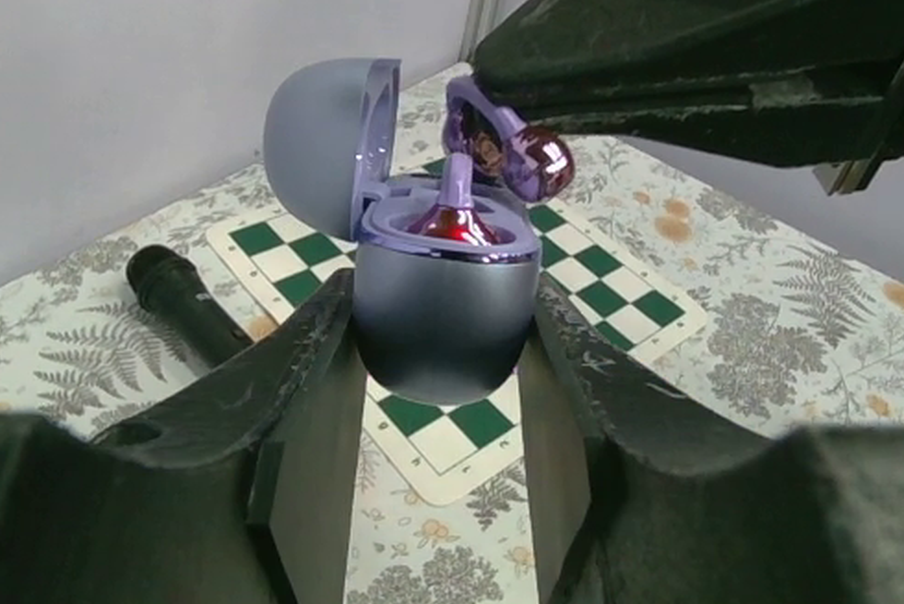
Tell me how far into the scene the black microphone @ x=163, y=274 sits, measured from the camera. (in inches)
around 23.7 in
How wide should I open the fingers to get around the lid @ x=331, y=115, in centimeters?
around 1.8 cm
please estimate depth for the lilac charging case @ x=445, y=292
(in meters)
around 0.108 m
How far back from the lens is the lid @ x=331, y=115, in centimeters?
around 10.8 cm
